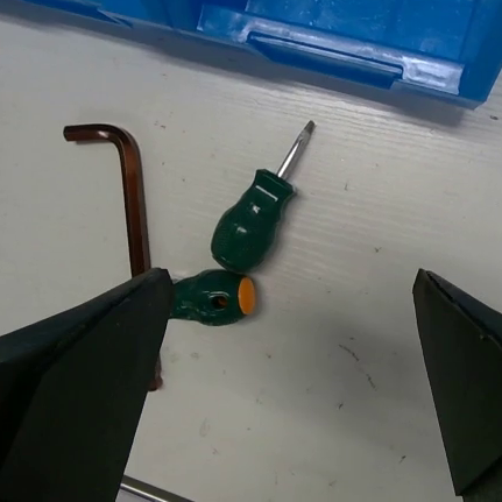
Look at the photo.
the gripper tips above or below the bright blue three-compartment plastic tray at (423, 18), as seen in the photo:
below
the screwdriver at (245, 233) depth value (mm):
255
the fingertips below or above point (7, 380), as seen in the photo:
above
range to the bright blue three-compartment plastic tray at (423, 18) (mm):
247
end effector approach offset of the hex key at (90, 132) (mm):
145
